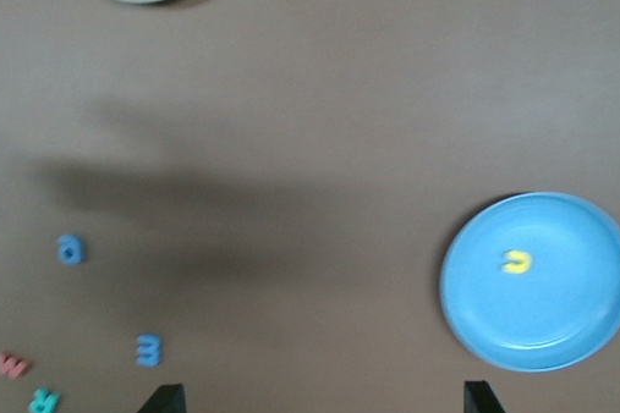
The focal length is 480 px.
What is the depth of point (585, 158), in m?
0.498
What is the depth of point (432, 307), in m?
0.535
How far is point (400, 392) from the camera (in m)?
0.555
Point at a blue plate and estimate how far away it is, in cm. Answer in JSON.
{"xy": [541, 276], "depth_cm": 51.5}
